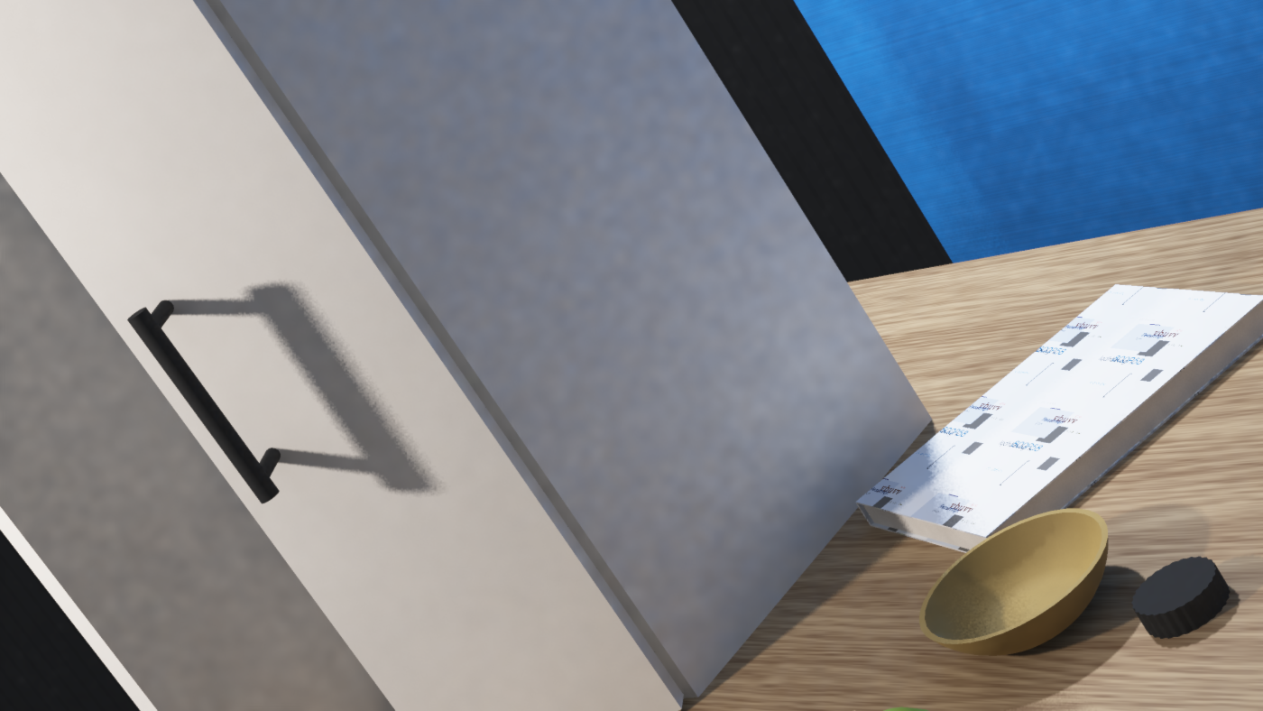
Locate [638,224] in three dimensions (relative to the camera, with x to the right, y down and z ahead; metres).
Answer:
(0.004, -0.069, 1.267)

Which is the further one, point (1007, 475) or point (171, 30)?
point (1007, 475)

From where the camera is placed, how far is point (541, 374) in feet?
3.98

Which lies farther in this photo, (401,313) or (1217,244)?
(1217,244)

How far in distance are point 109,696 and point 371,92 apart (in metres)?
3.76

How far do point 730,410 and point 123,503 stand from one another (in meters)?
0.35

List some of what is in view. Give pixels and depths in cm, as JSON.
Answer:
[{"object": "bowl", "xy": [1018, 585], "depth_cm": 113.9}, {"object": "book", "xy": [1065, 414], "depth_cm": 124.5}]

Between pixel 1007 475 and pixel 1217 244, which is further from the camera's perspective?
pixel 1217 244

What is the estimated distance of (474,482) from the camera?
1.20 metres

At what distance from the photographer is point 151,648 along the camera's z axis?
1.34m

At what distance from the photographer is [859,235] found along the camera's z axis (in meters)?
4.12

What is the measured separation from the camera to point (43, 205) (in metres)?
1.16

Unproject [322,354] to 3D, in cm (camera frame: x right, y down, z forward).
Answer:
(-15.1, -0.1, 118.0)

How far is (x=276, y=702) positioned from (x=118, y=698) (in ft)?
11.39

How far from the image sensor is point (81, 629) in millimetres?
1323

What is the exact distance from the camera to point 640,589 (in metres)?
1.23

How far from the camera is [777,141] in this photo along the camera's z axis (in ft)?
13.35

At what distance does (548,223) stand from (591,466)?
4.97 inches
